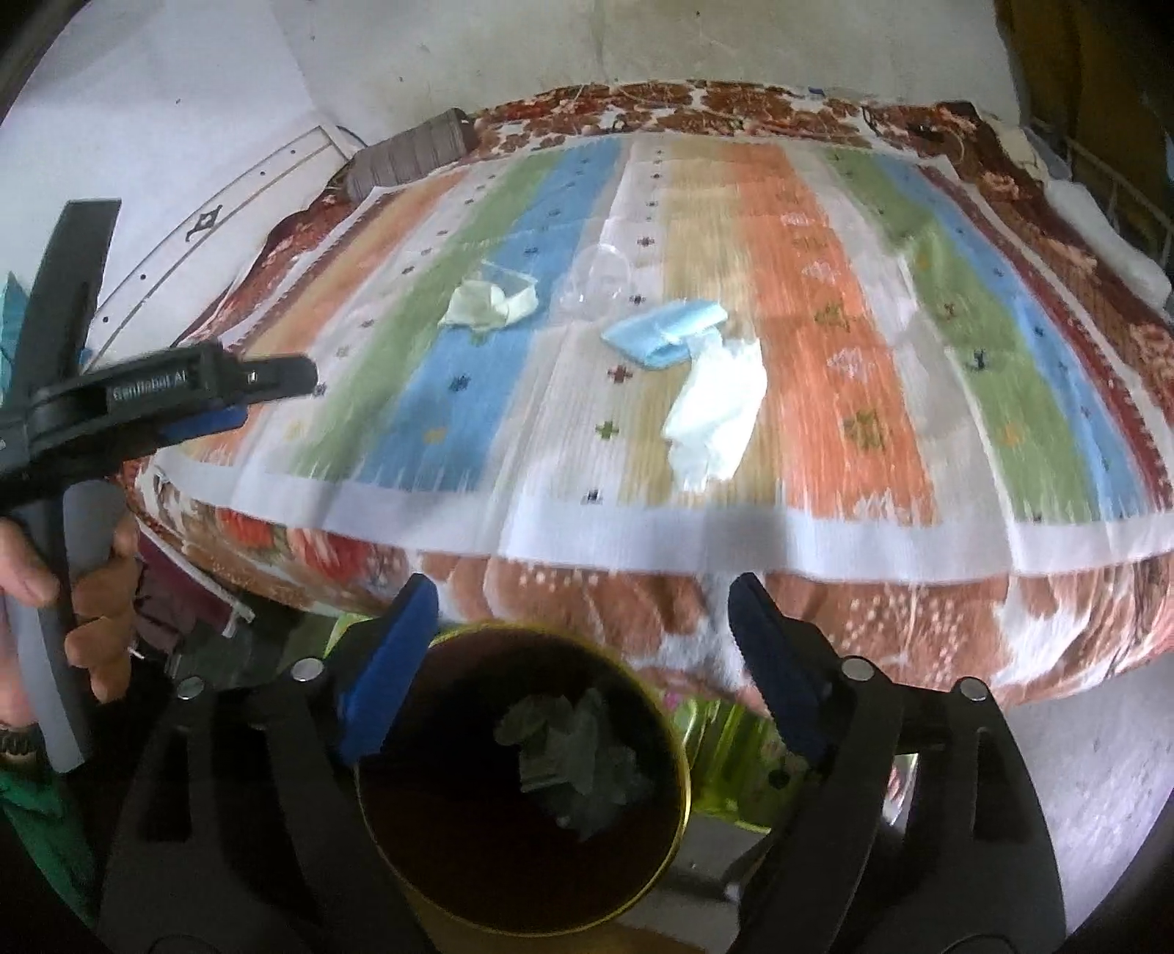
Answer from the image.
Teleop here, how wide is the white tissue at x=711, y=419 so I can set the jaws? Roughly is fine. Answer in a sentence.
A grasp on the white tissue at x=711, y=419 requires a jaw opening of about 5 cm.

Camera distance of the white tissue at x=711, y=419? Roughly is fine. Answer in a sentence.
The camera is separated from the white tissue at x=711, y=419 by 29 cm.

